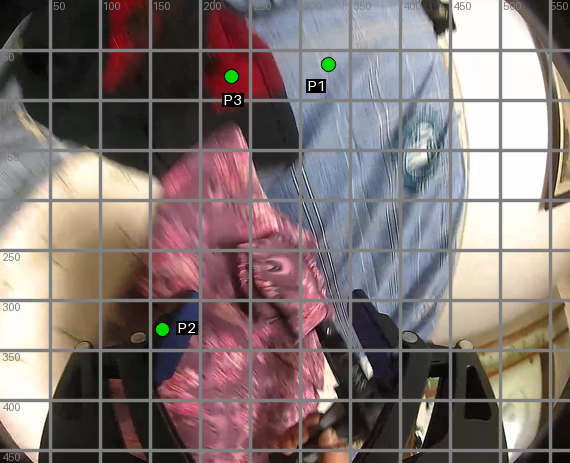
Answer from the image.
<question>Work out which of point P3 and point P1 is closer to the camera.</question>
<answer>point P3</answer>
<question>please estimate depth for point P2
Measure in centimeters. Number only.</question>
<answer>7.5</answer>
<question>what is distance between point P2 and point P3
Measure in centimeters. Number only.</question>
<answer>23.5</answer>
